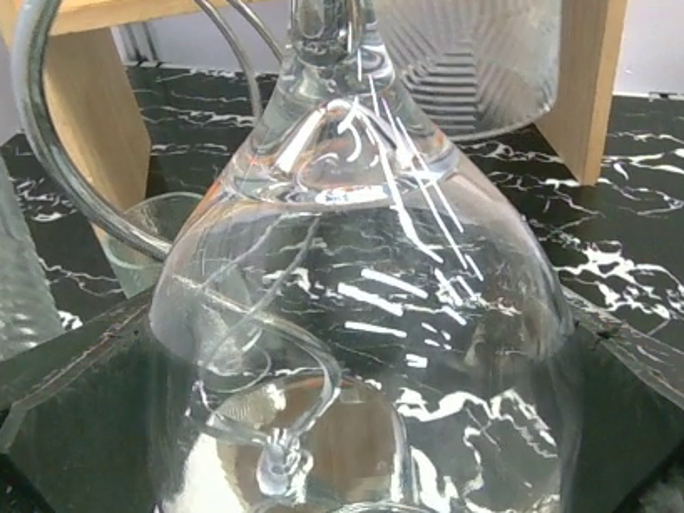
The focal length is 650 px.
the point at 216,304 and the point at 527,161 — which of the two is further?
the point at 527,161

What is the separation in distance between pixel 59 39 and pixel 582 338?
1.358 ft

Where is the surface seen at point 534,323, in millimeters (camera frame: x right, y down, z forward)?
(31, 11, 105)

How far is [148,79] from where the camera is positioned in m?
0.786

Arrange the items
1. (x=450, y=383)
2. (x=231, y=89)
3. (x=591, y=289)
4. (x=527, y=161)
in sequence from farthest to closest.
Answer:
(x=231, y=89) > (x=527, y=161) > (x=591, y=289) > (x=450, y=383)

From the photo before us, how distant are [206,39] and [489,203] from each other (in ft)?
2.426

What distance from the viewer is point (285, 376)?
9.2 centimetres

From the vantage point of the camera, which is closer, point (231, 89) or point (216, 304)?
point (216, 304)

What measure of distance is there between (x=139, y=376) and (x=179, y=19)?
2.506 ft

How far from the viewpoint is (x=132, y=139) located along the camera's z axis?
0.596 m

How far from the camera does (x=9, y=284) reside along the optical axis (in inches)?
5.14

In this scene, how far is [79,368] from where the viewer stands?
93 millimetres

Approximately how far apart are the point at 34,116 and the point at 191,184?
0.402m

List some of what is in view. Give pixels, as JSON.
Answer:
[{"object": "wine glass", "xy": [367, 360]}]

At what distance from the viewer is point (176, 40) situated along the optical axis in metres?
0.795

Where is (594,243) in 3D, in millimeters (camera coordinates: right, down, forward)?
(192, -10, 489)

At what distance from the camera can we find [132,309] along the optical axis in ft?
0.393

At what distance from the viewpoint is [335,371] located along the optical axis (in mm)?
96
